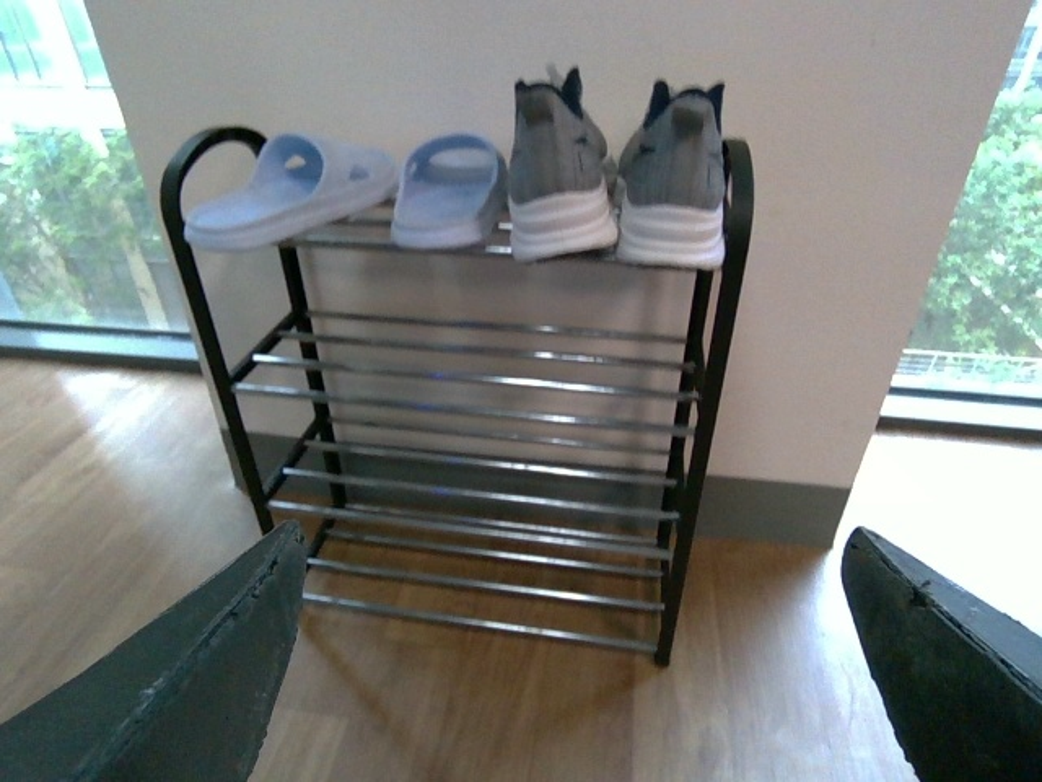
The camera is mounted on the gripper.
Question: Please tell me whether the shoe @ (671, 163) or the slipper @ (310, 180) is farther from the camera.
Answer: The slipper, I'd say.

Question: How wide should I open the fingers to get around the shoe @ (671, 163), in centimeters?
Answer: The shoe @ (671, 163): about 7.8 centimeters.

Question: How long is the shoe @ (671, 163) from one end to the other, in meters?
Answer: 0.119 meters.

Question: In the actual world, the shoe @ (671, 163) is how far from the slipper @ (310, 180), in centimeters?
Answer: Straight line: 31.8 centimeters.

